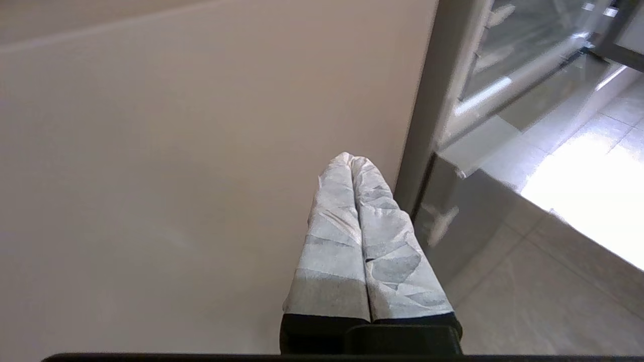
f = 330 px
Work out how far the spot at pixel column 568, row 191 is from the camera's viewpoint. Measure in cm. 135.6 centimetres.
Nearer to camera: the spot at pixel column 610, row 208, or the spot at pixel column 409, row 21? The spot at pixel column 409, row 21.
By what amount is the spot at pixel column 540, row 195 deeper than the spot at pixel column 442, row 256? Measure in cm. 60.4 centimetres.
